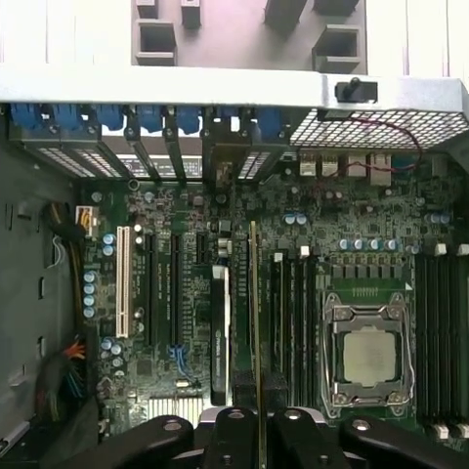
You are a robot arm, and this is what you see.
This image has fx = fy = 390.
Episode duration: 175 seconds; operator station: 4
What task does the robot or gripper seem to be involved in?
It seems to be working inside an open desktop computer, possibly fitting or removing a card or memory module.
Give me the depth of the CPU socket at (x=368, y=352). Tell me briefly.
Depth: 31.5 cm.
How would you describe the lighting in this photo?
The top of the photo is bright and washed out, while the inside of the case is darker.
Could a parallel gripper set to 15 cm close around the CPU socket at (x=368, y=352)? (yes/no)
yes
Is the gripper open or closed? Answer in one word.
Closed
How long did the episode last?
The episode lasted 175 seconds.
